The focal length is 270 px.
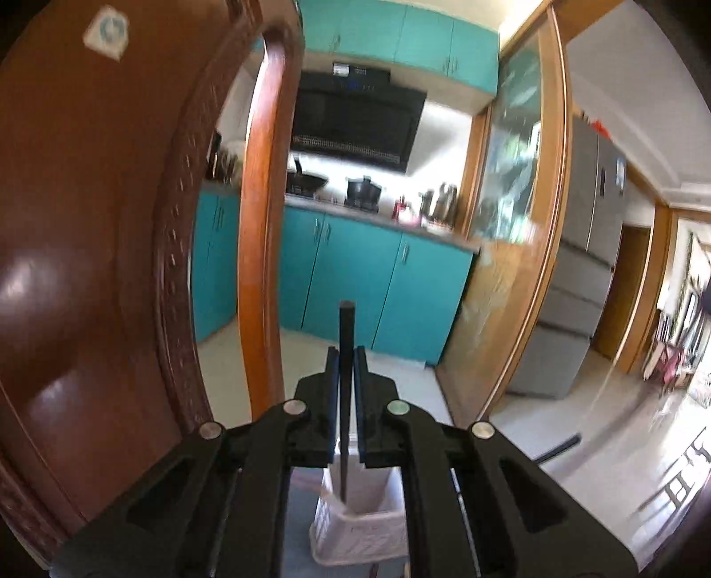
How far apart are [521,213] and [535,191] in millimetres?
145

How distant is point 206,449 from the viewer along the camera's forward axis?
0.191 feet

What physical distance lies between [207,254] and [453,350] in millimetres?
1335

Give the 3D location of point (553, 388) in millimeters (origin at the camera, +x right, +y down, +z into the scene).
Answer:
(1401, 674, 1338)

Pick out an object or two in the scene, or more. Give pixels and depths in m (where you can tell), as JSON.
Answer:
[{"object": "white plastic slotted basket", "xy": [356, 529]}, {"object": "thin black stick chopstick", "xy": [345, 329], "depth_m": 0.109}]

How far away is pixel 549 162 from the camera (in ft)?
2.469

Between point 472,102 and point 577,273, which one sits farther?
point 472,102

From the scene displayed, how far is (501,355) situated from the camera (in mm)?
905

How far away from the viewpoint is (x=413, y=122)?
143.7cm

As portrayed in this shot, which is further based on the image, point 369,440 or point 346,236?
point 346,236

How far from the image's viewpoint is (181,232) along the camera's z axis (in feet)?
0.411

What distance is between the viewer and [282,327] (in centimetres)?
157.6

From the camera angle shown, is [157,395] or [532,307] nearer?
[157,395]

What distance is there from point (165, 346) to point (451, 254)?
4.738 ft

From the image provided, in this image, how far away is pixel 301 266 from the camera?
147.3 cm

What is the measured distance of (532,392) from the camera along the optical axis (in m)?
1.361

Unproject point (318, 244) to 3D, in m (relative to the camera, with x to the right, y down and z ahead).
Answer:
(-0.138, -0.231, 1.436)

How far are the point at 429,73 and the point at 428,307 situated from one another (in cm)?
143.7
